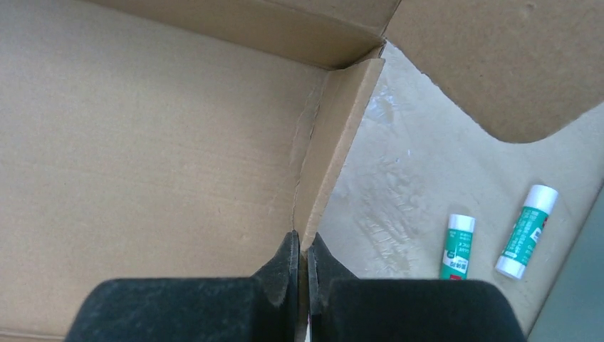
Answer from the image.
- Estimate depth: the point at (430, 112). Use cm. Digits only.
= 28.1
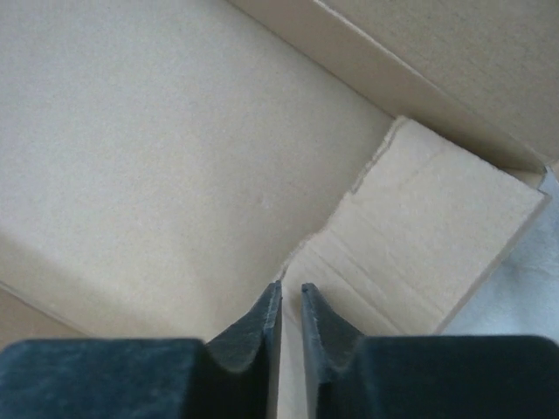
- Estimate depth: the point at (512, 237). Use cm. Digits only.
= 10.6
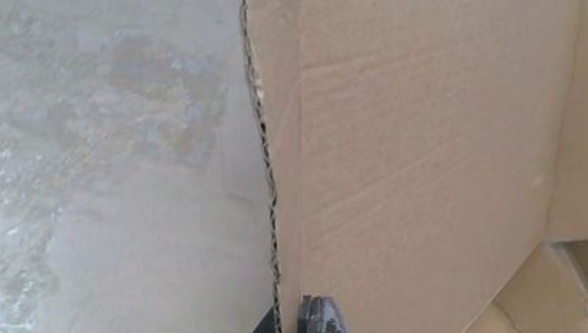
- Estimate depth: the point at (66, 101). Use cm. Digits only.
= 36.5
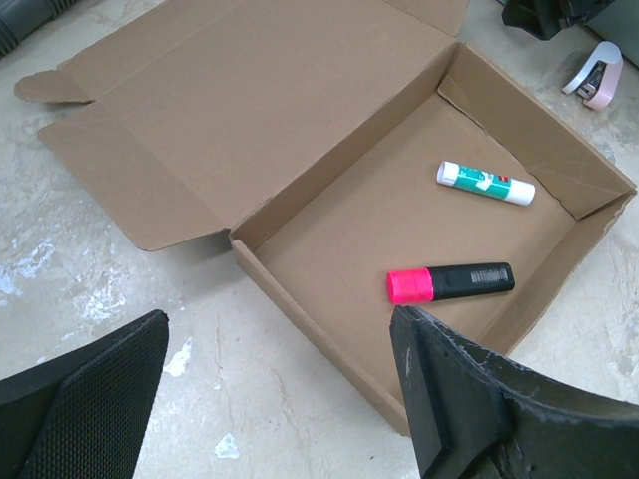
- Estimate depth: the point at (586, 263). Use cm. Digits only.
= 38.5
